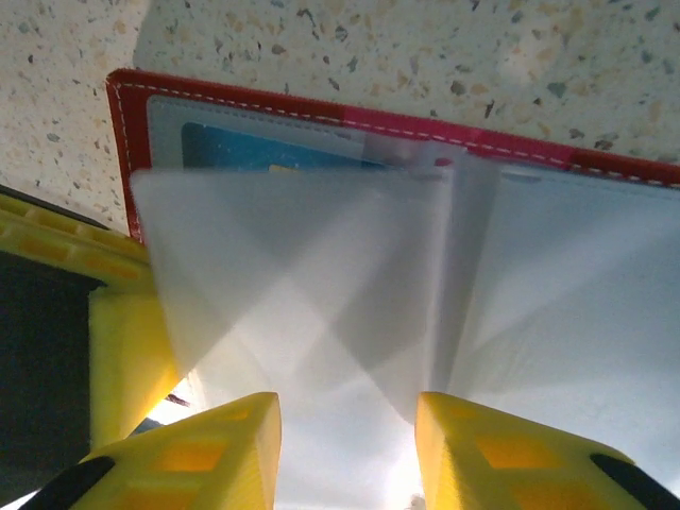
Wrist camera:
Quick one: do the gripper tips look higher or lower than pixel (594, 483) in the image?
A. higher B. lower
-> A
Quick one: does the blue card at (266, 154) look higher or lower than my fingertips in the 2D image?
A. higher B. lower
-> A
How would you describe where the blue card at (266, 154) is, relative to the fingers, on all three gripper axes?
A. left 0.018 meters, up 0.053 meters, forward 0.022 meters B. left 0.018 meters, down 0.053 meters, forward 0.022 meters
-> A
